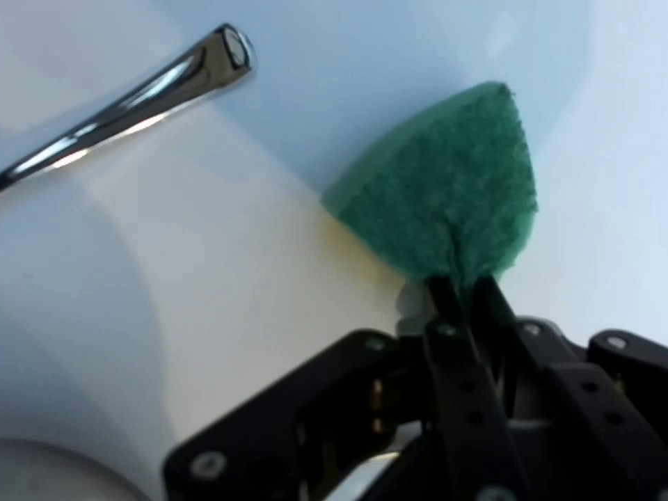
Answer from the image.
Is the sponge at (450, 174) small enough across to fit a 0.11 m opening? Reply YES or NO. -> YES.
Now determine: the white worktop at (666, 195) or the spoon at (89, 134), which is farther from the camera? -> I'd go with the white worktop.
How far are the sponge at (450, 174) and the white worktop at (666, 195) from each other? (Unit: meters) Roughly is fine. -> Roughly 0.09 m in a straight line.
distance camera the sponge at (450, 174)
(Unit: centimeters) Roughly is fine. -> Looks like 17 cm.
